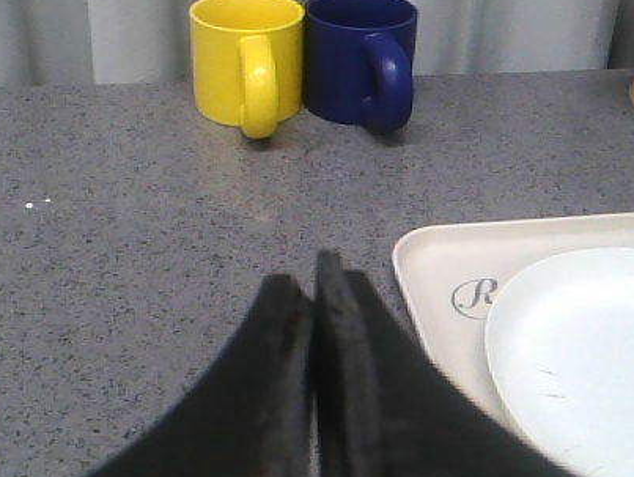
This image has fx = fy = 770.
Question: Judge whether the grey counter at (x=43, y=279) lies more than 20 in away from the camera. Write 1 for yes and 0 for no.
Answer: 0

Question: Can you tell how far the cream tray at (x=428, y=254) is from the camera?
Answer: About 18.4 in.

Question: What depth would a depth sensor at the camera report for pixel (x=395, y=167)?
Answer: It's roughly 21.6 in from the lens.

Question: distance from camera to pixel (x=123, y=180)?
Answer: It's 20.7 in away.

